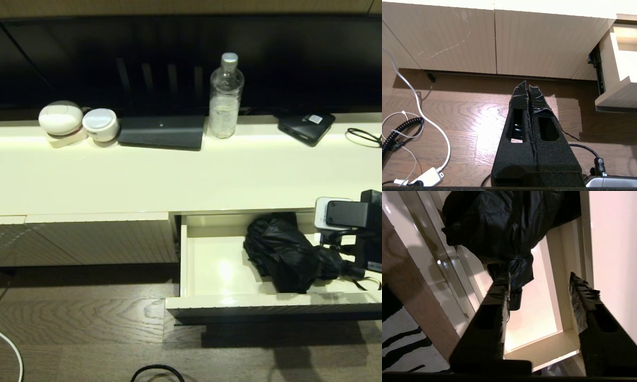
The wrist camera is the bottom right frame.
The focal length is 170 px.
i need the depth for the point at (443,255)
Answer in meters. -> 0.280 m.
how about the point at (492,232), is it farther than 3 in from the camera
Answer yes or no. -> Yes.
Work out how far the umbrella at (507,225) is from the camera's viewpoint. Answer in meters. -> 0.214 m.
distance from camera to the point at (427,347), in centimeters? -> 71.6 cm.
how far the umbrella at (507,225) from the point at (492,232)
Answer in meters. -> 0.023 m.
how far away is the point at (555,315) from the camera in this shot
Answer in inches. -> 16.1 in.
